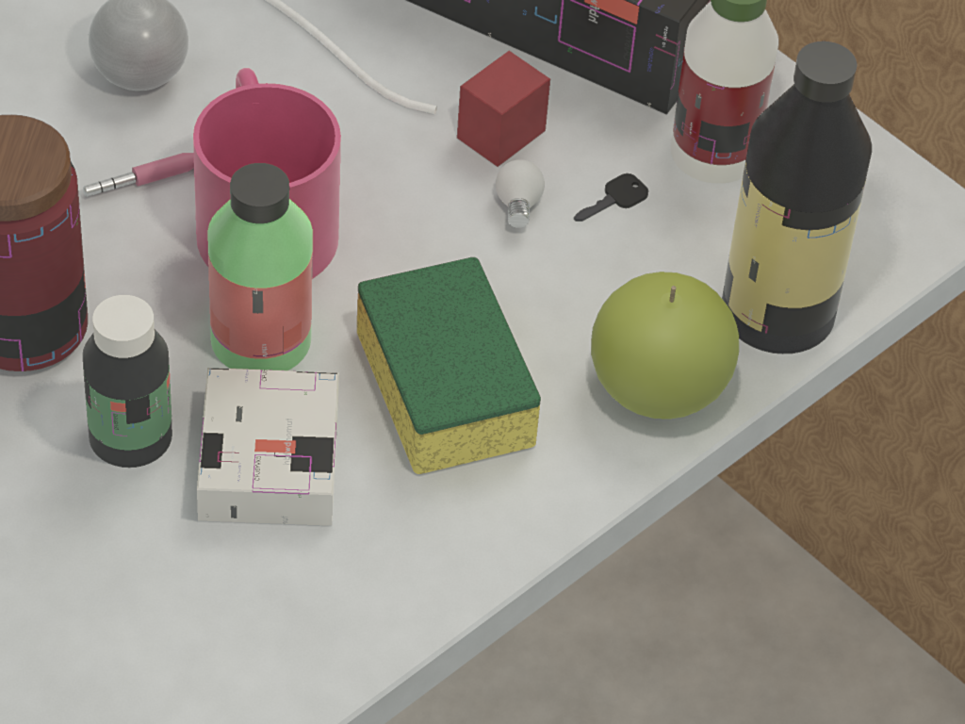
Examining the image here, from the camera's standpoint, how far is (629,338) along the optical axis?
153.1cm

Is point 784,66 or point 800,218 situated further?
point 784,66

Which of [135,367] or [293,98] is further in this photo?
[293,98]

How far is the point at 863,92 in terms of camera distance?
218.4 centimetres

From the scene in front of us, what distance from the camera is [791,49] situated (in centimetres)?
222.3

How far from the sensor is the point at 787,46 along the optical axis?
2224mm

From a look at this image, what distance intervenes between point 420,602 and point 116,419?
179 millimetres

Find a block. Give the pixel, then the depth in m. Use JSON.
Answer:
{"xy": [503, 108], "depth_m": 1.657}

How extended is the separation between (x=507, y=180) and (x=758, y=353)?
0.558 feet

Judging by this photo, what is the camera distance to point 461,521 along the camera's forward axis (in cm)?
152.8

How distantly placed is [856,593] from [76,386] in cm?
112.5

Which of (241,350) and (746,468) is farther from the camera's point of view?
(746,468)

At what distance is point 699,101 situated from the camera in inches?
64.79

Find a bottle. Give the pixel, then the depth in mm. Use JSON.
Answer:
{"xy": [798, 206], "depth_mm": 1521}

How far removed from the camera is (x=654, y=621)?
2.516m

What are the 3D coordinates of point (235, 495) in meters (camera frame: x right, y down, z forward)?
(-0.124, 0.067, 1.502)

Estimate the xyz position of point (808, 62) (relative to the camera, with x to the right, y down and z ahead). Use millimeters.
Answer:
(162, -149, 1484)

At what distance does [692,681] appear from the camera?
2.480m

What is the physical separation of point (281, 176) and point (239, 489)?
15.9 cm
